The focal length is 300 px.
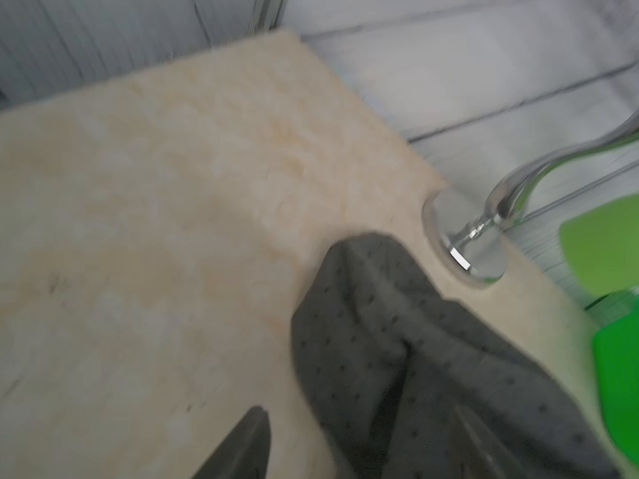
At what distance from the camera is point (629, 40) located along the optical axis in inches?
11.97

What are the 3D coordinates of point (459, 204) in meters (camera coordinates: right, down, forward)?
(0.213, -0.049, 0.432)

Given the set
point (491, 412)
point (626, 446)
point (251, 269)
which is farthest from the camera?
point (626, 446)

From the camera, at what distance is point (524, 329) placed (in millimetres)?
401

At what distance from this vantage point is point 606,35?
308mm

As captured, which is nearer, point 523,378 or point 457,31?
point 523,378

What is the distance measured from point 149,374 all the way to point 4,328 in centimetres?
7.2

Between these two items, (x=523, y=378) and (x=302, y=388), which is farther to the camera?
(x=302, y=388)

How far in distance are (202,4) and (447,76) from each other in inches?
12.15

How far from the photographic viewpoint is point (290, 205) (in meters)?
0.304

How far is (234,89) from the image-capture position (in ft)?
1.145

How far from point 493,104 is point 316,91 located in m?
0.245

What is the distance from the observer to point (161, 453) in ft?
0.561

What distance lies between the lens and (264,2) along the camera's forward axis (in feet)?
1.324

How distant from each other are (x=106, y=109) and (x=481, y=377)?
344mm

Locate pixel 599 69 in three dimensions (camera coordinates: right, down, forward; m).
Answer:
(0.334, -0.190, 0.326)

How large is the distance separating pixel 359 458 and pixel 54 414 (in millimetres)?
181

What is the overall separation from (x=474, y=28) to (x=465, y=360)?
0.364 m

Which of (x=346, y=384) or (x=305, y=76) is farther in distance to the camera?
(x=305, y=76)

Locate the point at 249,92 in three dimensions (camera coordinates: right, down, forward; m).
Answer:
(-0.080, -0.161, 0.359)

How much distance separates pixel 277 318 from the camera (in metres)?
0.240

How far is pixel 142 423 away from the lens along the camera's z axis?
6.84 inches

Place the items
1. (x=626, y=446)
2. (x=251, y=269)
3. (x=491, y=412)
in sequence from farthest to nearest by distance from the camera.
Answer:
(x=626, y=446) → (x=251, y=269) → (x=491, y=412)
